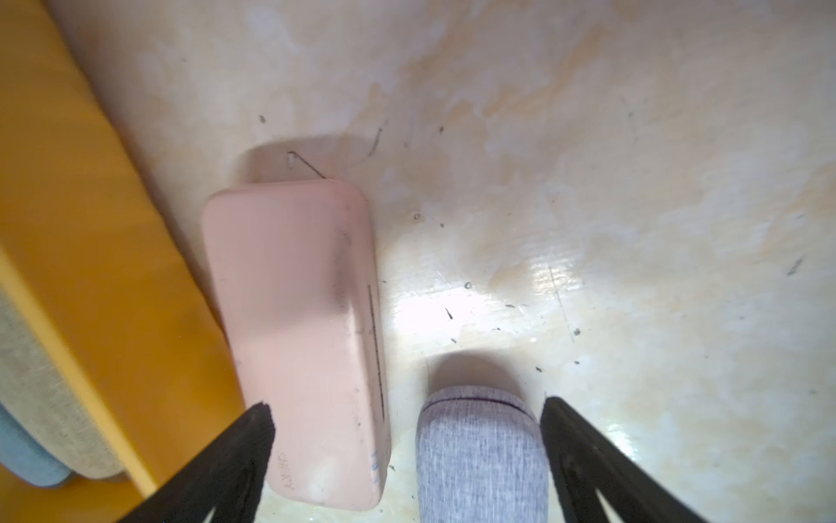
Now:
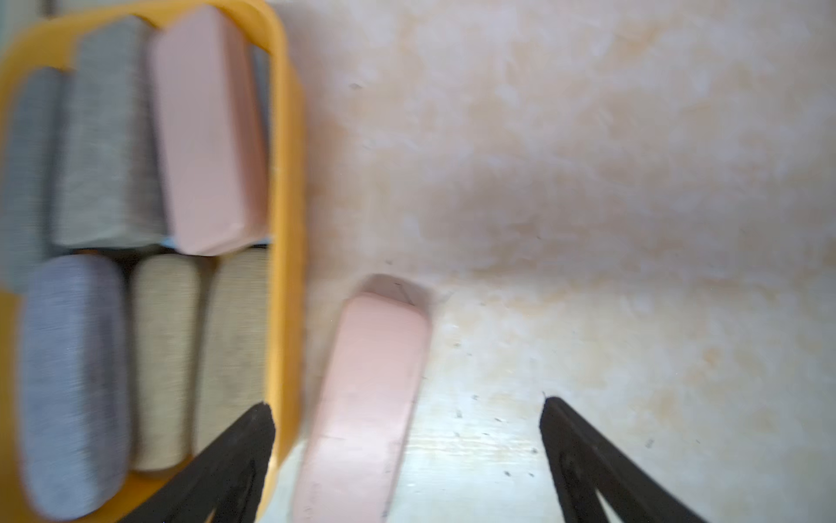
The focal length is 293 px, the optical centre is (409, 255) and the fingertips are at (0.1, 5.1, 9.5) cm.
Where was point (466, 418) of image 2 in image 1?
[461, 319]
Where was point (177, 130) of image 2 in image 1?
out of view
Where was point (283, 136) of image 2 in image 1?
out of view
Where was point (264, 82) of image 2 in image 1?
out of view
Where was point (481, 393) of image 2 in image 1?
[475, 277]
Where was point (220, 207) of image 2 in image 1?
out of view
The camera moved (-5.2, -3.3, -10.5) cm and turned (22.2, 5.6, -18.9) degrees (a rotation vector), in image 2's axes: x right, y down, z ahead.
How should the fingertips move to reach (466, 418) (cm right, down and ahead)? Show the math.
In image 1: (461, 319)
Lens distortion: small
Corrected for the turn = (461, 319) rotated by (-22.2, -5.6, 18.9) degrees = (390, 465)
Parallax in x = 390 − 466 = -76 px
Pixels from centre = 390 − 409 = -19 px
Depth = (focal length × move right − pixels from centre × move ahead) ÷ parallax = (293 × (-5.2) − (-19) × (-10.5)) ÷ (-76) = (-1523.6 − 199.5) ÷ (-76) = -1723.1 ÷ (-76) = 22.7 cm
Right of the camera ≈ 4.4 cm
Down from the camera ≈ 11.8 cm
From the fingertips = (right, down, depth) − fingertips = (4.4, 11.8, 22.7) − (0.1, 5.1, 9.5) = (4.3, 6.7, 13.2) cm
If I closed now, would that point be between the fingertips? no
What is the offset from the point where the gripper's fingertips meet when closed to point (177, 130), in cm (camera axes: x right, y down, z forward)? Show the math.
In image 1: out of view, so can't triangulate
Depth ≈ 21.7 cm
Right of the camera ≈ -17.2 cm
Down from the camera ≈ -8.7 cm
From the fingertips = (right, down, depth) − fingertips = (-17.2, -8.7, 21.7) − (0.1, 5.1, 9.5) = (-17.3, -13.8, 12.2) cm
If I closed now, would that point be between the fingertips? no
